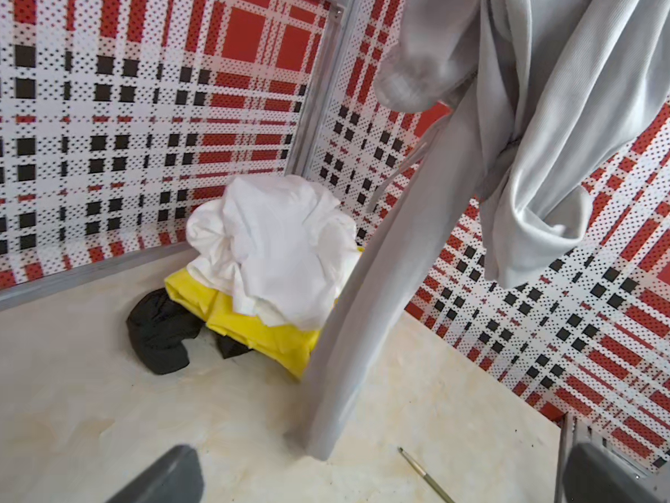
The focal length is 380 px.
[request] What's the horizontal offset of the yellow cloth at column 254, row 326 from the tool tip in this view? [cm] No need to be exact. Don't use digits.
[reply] Sixteen centimetres to the left
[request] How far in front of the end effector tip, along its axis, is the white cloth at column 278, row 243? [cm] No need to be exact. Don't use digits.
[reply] Forty centimetres
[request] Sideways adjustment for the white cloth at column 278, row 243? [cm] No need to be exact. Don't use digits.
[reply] Thirteen centimetres to the left
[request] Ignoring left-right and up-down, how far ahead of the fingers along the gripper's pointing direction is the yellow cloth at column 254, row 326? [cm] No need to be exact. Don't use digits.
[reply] Thirty-four centimetres
